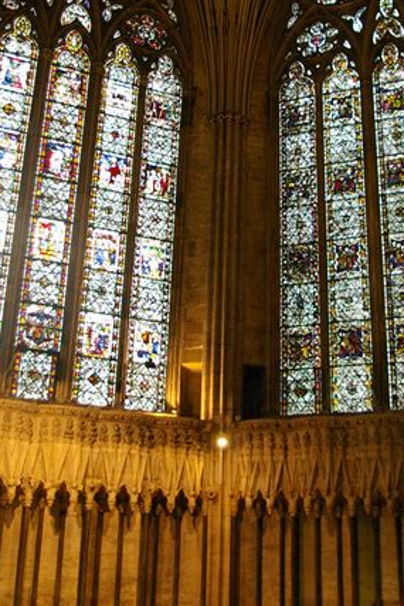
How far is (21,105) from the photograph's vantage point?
719 inches

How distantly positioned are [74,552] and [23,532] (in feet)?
2.83

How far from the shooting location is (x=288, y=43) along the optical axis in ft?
65.5

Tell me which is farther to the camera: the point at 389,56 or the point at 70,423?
the point at 389,56

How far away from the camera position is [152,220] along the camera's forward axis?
18499 millimetres

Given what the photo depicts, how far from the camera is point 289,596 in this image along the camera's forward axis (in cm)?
1559

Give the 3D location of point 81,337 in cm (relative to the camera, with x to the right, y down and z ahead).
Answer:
(-213, 60, 1731)

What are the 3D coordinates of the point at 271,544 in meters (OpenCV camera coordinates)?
(1.13, 3.90, 16.03)

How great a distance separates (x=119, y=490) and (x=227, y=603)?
2.48 metres

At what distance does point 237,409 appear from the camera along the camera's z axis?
16.9 m

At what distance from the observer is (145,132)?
19.0 meters

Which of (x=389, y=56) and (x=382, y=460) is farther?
(x=389, y=56)

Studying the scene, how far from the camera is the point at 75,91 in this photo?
18.8m

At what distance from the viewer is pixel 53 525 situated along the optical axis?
15512mm

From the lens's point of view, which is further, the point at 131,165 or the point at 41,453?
the point at 131,165

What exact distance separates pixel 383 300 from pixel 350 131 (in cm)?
359

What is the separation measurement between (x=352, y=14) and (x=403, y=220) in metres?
4.89

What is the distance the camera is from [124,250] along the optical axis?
711 inches

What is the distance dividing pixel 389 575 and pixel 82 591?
187 inches

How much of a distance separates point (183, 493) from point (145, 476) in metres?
0.73

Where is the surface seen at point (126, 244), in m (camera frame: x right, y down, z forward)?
(-1.40, -1.09, 18.12)
